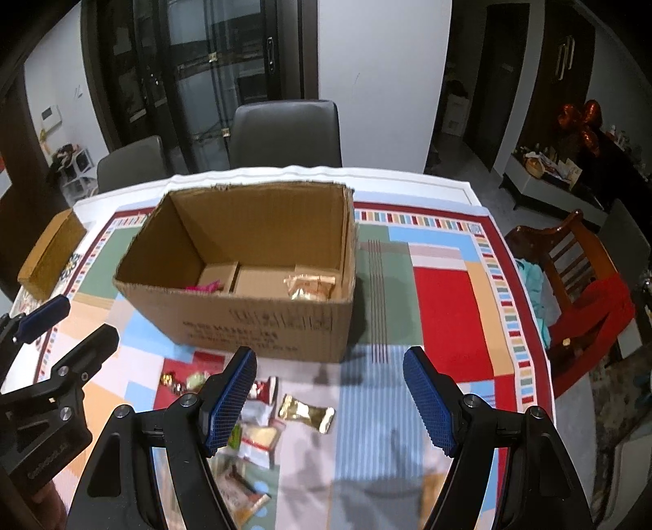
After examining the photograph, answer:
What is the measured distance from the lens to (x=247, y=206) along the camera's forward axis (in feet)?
0.91

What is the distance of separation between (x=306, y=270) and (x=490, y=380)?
0.30 meters

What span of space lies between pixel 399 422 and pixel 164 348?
322mm

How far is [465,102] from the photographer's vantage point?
88.75 inches

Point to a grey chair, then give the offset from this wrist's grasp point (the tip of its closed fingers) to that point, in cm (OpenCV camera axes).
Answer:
(285,135), offset (-14.9, -51.6, 59.2)

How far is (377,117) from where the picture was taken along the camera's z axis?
3.423ft

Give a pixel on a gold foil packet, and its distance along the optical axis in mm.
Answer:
[306,412], 249 mm

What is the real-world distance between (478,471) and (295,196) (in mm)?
275

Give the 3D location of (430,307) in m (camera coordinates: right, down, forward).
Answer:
(0.142, 0.038, 0.335)

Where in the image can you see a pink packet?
(202, 287)

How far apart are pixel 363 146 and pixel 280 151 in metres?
0.62

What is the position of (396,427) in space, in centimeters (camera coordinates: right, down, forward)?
(7.5, 16.5, 24.1)

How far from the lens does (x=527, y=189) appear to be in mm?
1502

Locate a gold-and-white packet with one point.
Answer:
(309, 287)

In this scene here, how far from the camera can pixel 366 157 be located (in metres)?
1.24

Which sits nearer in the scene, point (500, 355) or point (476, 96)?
point (500, 355)

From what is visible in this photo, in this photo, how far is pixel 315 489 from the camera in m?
0.20

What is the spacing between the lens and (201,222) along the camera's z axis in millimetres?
299

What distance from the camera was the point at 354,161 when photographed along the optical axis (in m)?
1.27

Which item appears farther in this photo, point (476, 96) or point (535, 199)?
point (476, 96)

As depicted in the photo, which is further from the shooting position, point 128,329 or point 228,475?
point 128,329
